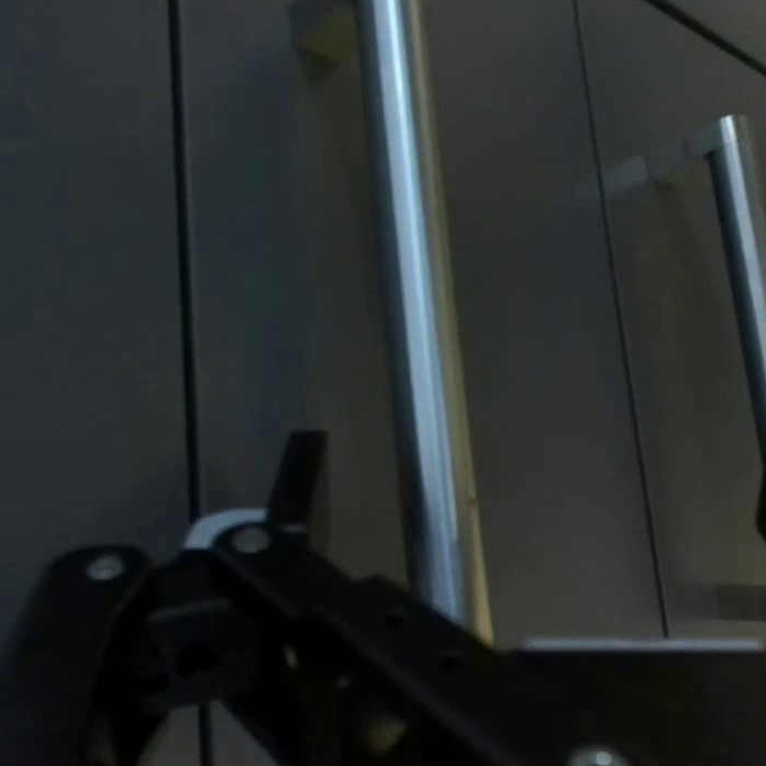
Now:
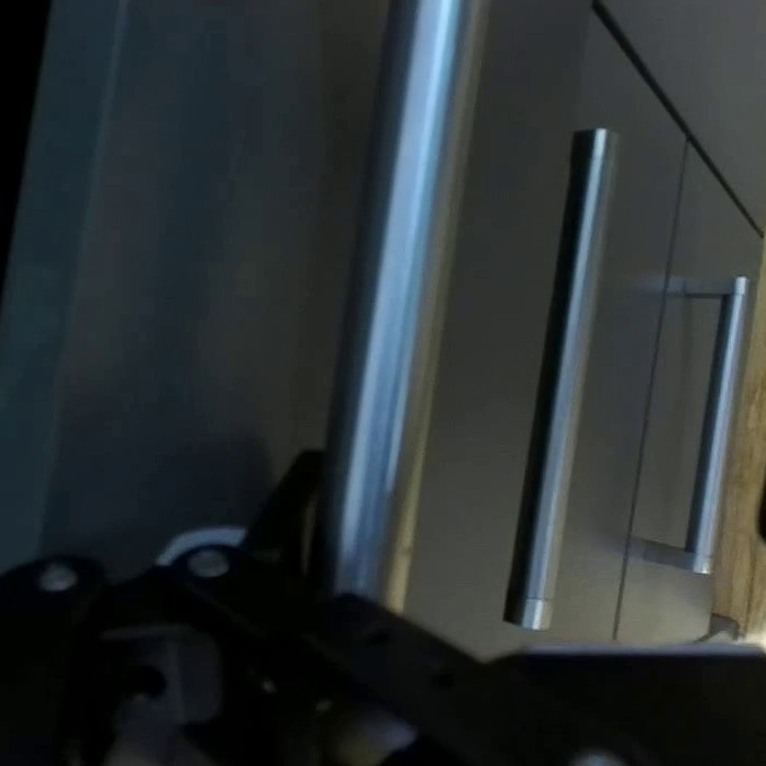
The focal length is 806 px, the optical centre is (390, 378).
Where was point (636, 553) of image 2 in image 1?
out of view
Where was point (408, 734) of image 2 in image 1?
on the gripper
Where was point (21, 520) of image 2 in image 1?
hidden
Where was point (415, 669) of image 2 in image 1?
on the gripper
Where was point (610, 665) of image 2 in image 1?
on the gripper
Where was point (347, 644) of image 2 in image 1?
on the gripper
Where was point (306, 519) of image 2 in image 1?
on the gripper
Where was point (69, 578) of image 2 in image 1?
on the gripper
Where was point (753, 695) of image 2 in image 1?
on the gripper
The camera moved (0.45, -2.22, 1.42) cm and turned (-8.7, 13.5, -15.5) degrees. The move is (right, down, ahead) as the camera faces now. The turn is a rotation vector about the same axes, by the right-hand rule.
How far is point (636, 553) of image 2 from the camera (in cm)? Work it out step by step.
In image 1: out of view, so can't triangulate
Depth ≈ 48.0 cm
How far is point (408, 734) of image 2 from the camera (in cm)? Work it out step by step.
In image 1: it moves with the camera, so can't triangulate
Depth ≈ 8.1 cm
